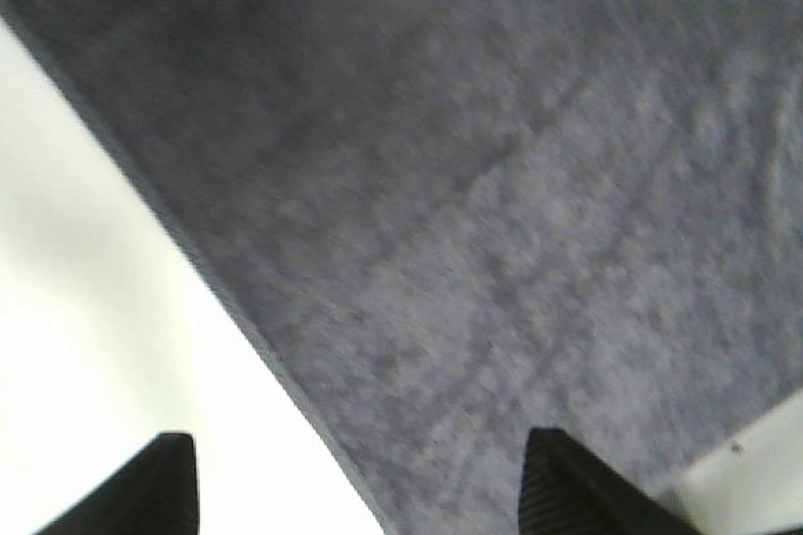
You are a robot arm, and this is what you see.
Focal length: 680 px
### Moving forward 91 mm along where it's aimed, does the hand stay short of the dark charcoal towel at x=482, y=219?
yes

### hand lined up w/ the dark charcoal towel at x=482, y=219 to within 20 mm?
no

